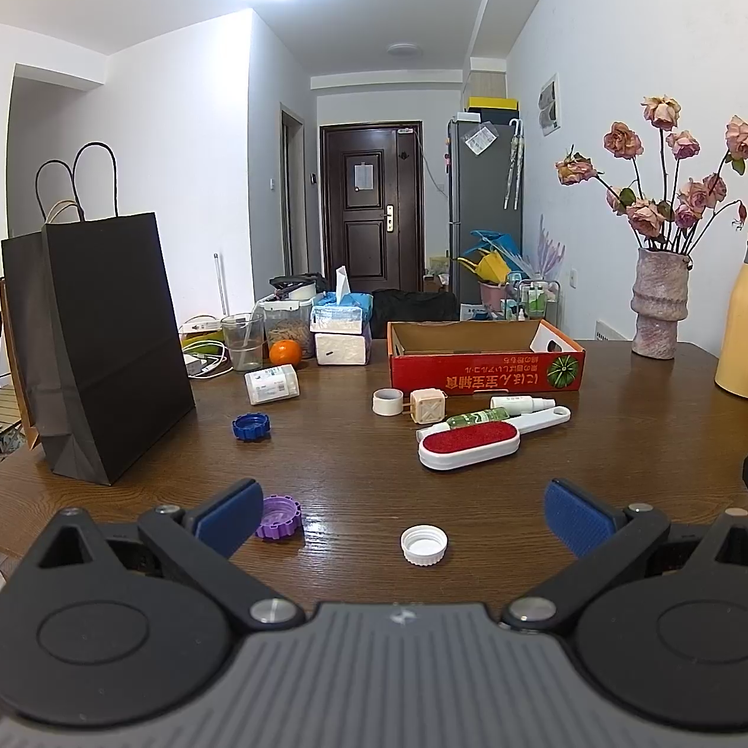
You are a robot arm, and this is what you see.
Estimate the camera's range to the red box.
About 693 millimetres

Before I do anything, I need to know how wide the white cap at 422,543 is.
About 41 millimetres

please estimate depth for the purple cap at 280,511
About 424 millimetres

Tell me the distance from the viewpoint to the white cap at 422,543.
About 388 millimetres

